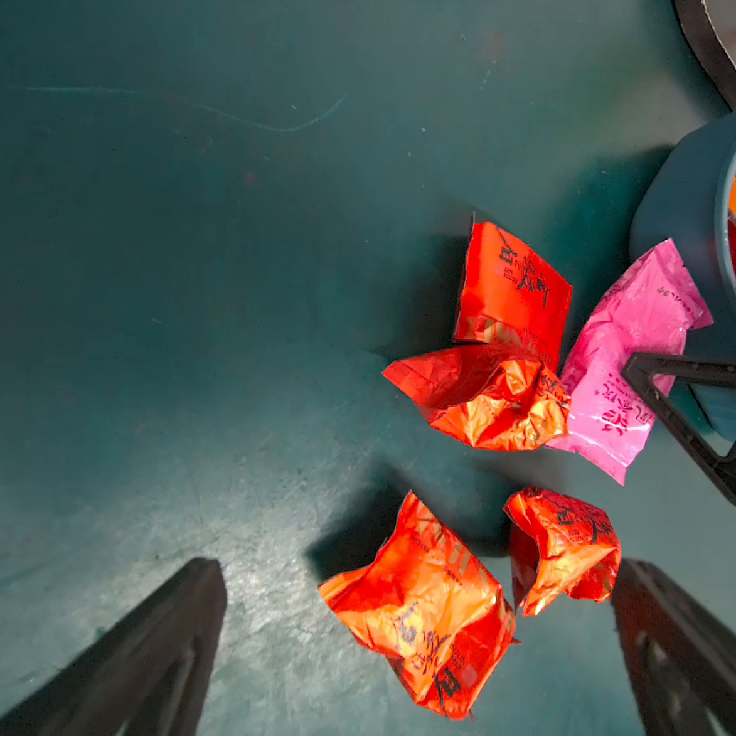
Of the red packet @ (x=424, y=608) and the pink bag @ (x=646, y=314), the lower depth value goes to the red packet.
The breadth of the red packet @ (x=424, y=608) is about 6.7 centimetres.
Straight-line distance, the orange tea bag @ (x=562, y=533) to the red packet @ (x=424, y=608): 7.1 centimetres.
